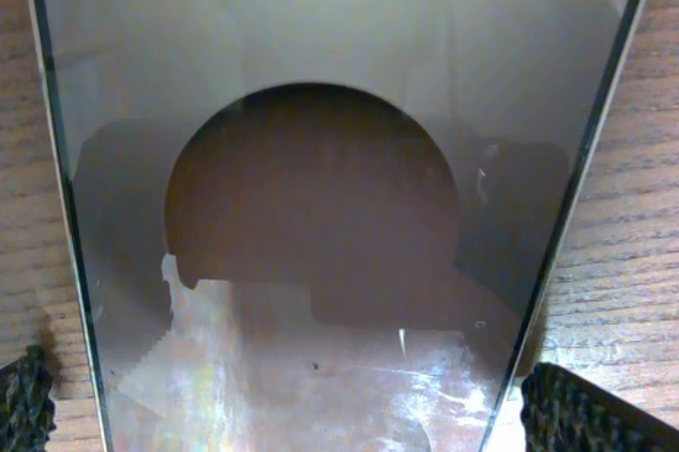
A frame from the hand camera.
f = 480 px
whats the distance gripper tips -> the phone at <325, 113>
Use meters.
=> Something like 0.055 m.
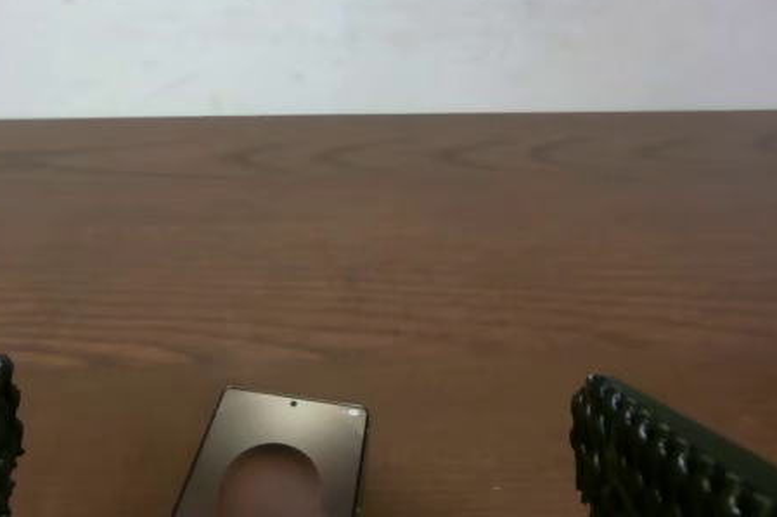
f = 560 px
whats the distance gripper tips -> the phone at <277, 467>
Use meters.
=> Something like 0.177 m.
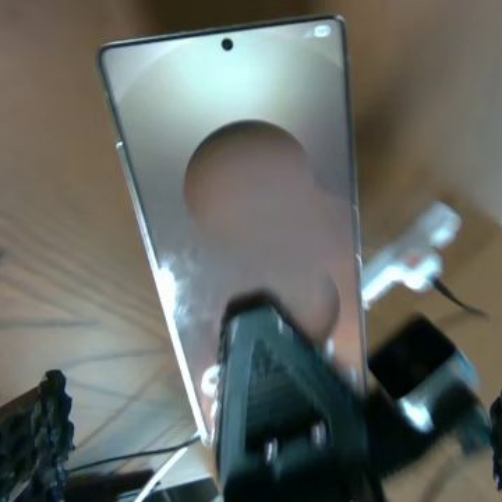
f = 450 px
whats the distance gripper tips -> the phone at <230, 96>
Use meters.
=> Something like 0.094 m.
